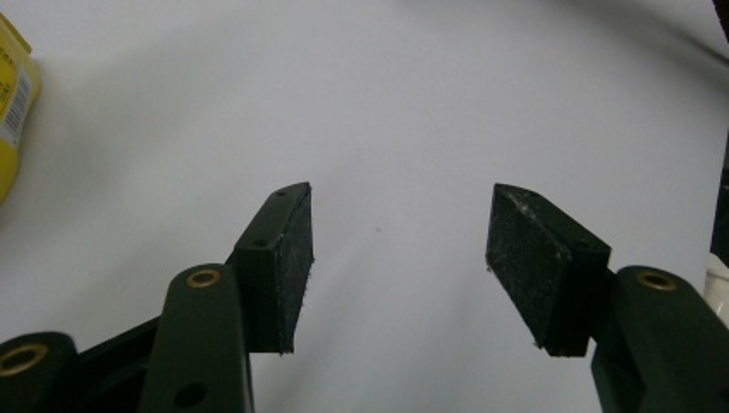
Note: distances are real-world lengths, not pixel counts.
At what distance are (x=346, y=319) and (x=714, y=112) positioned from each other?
33.0 centimetres

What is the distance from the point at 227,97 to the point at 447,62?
14.1 centimetres

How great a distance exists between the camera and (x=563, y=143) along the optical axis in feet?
0.775

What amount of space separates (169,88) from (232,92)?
0.102 ft

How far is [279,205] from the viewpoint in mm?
93

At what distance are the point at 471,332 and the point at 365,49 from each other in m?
0.175

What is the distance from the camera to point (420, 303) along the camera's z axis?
0.560 feet

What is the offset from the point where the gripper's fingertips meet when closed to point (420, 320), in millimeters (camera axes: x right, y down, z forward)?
(15, 45, 55)

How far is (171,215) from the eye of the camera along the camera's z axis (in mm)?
162

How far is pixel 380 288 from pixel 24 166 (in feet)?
0.530

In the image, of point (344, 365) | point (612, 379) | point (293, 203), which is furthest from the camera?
point (344, 365)

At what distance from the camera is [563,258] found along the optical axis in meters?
0.073

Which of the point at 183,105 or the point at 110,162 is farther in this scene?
the point at 183,105

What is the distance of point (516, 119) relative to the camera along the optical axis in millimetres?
236

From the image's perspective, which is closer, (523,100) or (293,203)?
(293,203)

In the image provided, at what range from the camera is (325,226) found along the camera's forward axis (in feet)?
0.579

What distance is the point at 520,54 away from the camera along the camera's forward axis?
26.4cm

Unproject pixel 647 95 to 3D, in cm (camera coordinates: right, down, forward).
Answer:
(21.4, -8.3, 27.8)

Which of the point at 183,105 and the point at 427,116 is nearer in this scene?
the point at 183,105

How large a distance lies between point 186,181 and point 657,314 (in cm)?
17.2

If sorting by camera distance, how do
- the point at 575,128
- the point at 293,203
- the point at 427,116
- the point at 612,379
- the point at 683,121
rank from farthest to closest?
the point at 683,121, the point at 575,128, the point at 427,116, the point at 293,203, the point at 612,379

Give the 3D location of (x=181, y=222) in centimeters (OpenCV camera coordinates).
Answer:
(-7.9, 0.7, 16.2)

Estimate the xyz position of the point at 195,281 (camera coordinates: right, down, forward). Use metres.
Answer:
(-0.032, 0.014, 0.070)

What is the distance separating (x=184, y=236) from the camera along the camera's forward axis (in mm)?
160

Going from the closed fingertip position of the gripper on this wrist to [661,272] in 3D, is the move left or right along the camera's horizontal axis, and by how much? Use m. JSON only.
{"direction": "right", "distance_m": 0.046}

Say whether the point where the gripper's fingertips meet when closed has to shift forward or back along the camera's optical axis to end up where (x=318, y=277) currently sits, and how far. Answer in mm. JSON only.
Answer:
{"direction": "forward", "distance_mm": 53}

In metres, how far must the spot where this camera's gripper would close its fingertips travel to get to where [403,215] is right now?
0.076
